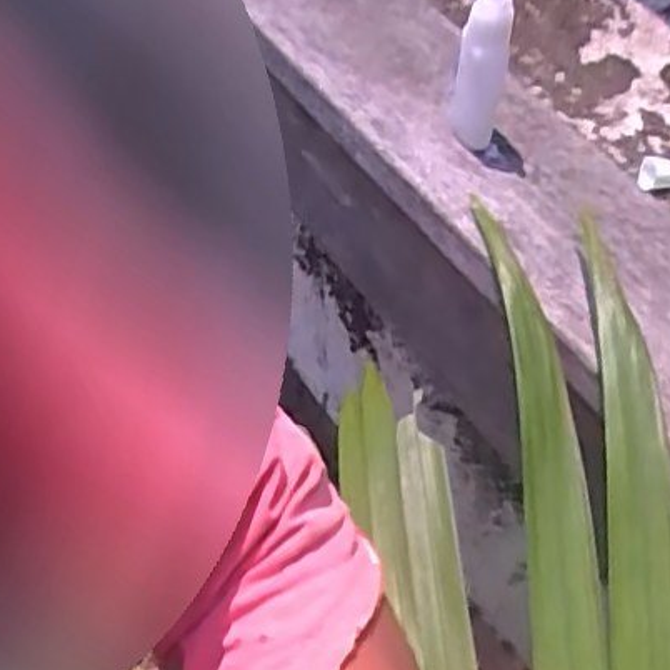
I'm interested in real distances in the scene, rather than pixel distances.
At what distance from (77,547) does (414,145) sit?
0.217 meters

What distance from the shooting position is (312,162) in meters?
0.485

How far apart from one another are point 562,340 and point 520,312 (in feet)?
0.066

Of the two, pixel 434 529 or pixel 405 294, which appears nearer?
pixel 434 529

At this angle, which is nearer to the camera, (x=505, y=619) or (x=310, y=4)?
(x=310, y=4)

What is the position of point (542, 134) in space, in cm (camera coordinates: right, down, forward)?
(8.8, -8.6, 40.8)

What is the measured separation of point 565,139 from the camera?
0.405 metres

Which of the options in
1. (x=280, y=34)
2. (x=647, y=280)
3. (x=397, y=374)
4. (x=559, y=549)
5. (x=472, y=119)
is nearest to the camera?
(x=559, y=549)

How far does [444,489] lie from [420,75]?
0.624 feet

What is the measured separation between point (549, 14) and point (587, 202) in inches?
8.21

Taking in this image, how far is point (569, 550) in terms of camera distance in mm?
324

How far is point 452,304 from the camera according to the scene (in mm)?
425

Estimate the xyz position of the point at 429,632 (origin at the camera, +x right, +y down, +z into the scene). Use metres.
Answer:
(0.037, 0.117, 0.369)

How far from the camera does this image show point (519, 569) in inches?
20.86

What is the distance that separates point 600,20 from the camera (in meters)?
0.533

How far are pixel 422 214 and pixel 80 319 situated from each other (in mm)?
149

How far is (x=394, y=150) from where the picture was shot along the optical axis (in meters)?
0.408

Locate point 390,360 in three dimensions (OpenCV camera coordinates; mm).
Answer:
(32, 15, 549)

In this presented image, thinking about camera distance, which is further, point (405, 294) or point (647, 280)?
point (405, 294)

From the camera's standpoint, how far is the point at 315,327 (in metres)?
0.637

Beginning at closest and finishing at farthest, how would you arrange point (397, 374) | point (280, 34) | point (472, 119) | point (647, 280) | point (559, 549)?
point (559, 549)
point (647, 280)
point (472, 119)
point (280, 34)
point (397, 374)

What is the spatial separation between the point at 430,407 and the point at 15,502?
0.245 meters

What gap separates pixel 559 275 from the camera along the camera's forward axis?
0.366 metres
